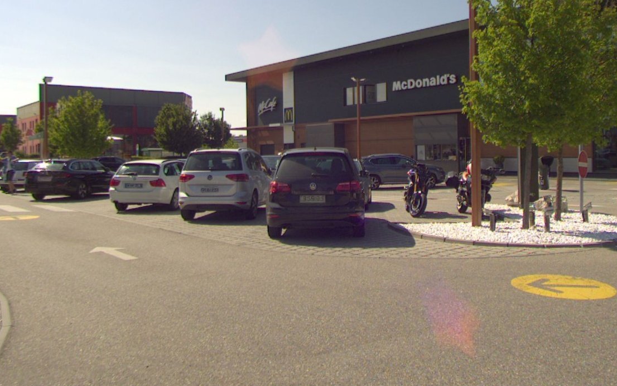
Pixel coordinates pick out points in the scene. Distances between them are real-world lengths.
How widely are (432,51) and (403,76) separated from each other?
2.94 metres

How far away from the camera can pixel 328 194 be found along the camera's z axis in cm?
927

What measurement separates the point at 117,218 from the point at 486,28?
9256 mm

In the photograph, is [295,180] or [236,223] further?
[236,223]

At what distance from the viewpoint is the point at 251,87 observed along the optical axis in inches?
2143

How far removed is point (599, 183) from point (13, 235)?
24.2m

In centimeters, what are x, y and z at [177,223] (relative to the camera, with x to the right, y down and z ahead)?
(-288, 64, 1228)

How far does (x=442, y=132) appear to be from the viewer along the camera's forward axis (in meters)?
35.7

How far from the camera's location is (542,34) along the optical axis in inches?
339

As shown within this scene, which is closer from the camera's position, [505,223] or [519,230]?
[519,230]

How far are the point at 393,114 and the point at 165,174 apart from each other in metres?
25.4

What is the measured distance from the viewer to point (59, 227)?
1162 cm

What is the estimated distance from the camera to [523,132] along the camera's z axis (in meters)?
9.54

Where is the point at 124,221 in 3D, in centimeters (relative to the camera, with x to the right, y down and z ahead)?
(-420, 60, 1273)

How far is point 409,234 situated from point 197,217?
5.82m

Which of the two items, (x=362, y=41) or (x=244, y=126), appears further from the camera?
(x=244, y=126)

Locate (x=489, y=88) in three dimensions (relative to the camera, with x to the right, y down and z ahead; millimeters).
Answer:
(3070, -1700, 9248)

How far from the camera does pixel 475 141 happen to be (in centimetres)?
1028

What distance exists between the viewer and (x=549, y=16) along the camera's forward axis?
344 inches

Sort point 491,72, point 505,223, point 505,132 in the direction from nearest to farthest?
point 491,72 → point 505,132 → point 505,223

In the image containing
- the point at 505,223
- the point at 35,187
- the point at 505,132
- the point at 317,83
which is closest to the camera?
the point at 505,132

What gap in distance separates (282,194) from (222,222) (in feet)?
11.5

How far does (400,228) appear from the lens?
10403 millimetres
